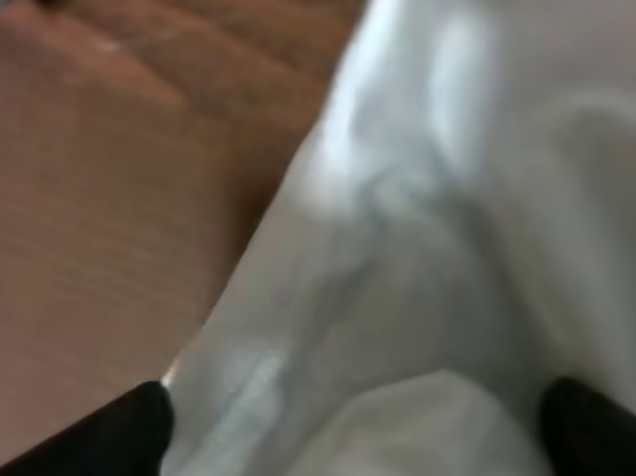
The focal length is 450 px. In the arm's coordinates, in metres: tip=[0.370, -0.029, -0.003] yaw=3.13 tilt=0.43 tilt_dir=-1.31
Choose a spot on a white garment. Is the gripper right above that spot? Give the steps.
White garment: at (526, 229)
Where the gripper would land: (358, 389)
Error right in the image ~ 0.037 m
Error up in the image ~ 0.037 m
Image right, in the arm's axes = (cos(yaw), sin(yaw)) = (cos(3.13), sin(3.13)) = (-1.000, 0.012)
Image up, in the arm's axes = (-sin(yaw), cos(yaw)) = (-0.012, -1.000)
Move = error right * image right + error up * image up = 0.037 * (-1.000, 0.012) + 0.037 * (-0.012, -1.000) = (-0.037, -0.037) m
New position = tip + move = (0.370, -0.029) + (-0.037, -0.037) = (0.333, -0.066) m
Length of the move = sqrt((-0.037)**2 + (-0.037)**2) = 0.052 m
Lined up (within 0.02 m)? 0.052 >= 0.02, so no
